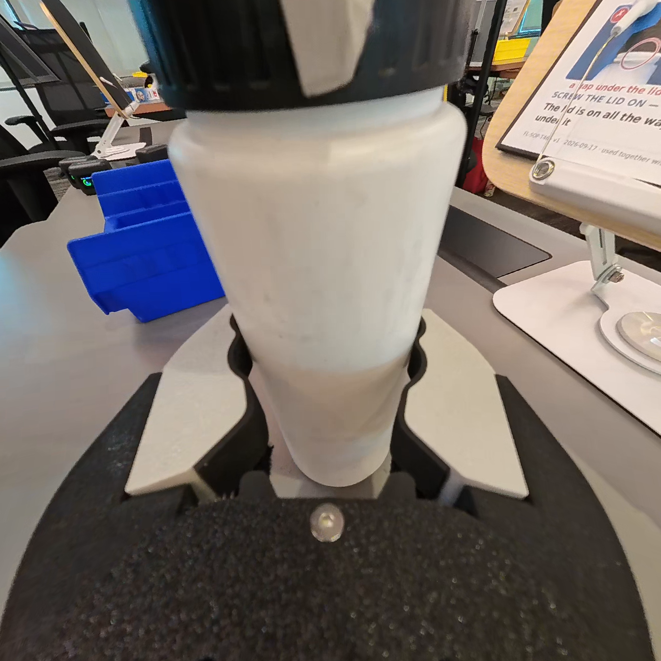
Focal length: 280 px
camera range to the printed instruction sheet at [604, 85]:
16.4 cm
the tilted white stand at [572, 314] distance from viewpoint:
26.4 cm
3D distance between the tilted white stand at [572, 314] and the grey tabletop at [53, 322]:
54.1 cm
